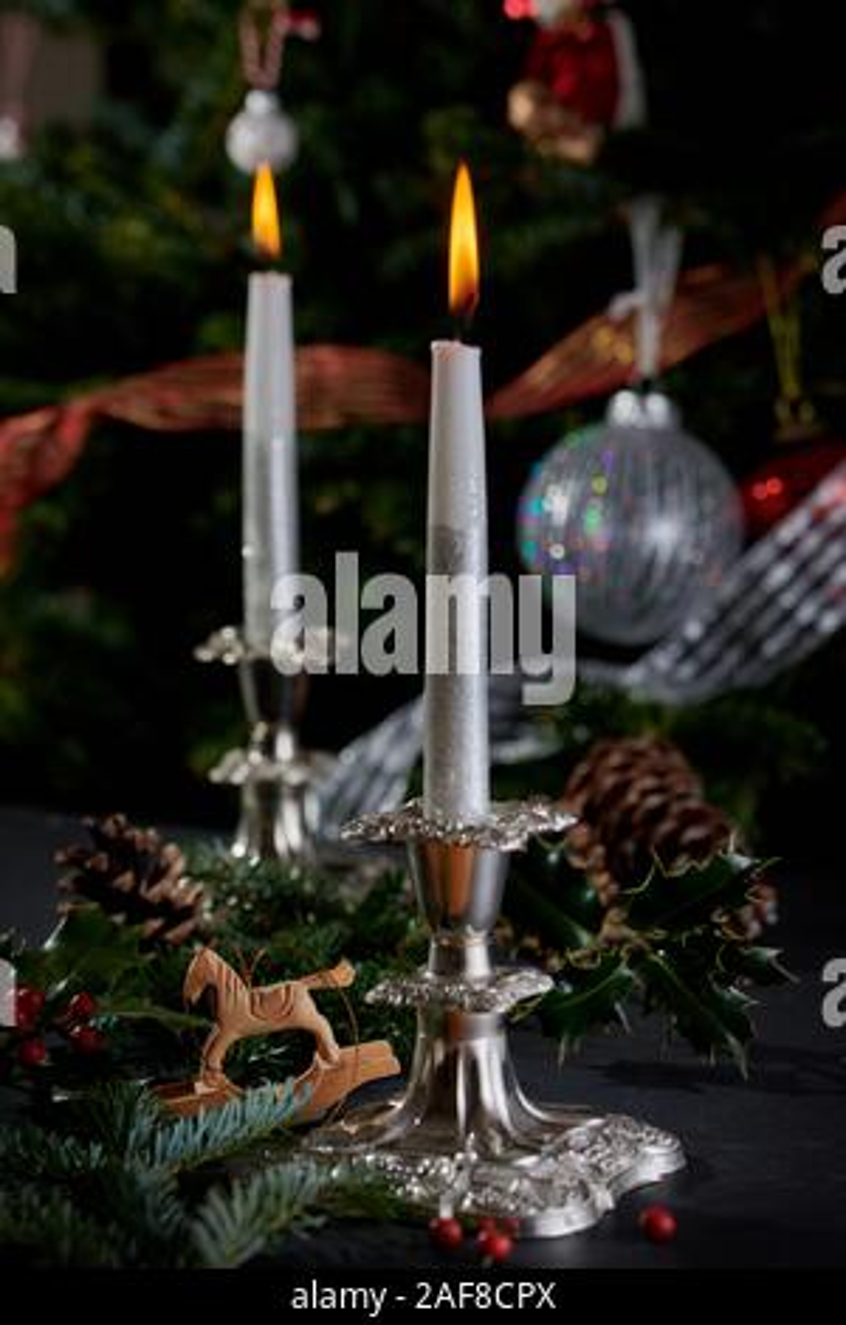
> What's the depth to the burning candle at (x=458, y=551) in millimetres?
Approximately 1013 mm.
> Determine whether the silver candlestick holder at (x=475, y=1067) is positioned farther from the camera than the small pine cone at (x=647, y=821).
No
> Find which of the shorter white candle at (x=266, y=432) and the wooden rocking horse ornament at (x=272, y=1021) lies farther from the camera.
My answer is the shorter white candle.
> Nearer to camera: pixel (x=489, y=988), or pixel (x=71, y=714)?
Pixel (x=489, y=988).
